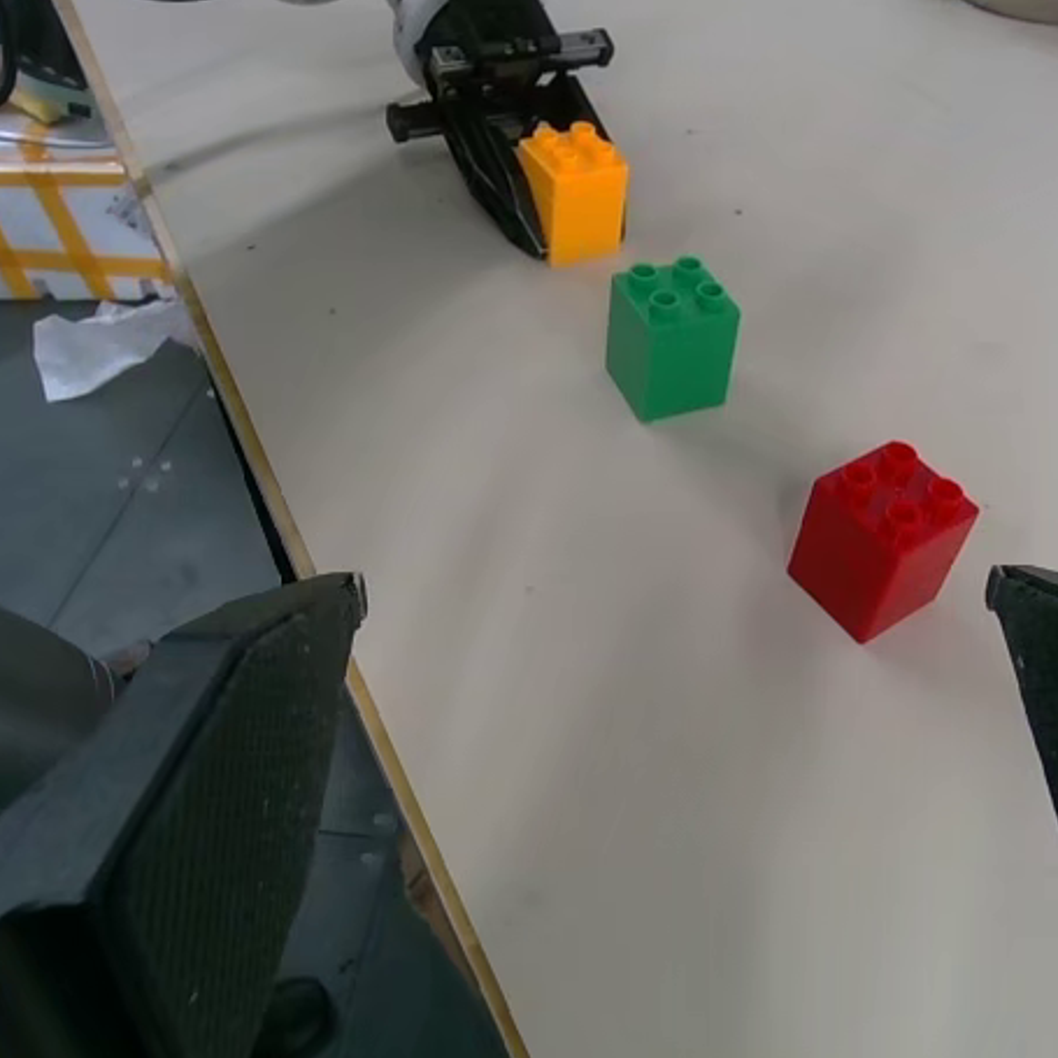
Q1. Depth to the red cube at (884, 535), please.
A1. From where the picture was taken, the red cube at (884, 535) is about 22.4 centimeters away.

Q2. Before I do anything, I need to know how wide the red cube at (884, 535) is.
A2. A grasp on the red cube at (884, 535) requires a jaw opening of about 4.7 centimeters.

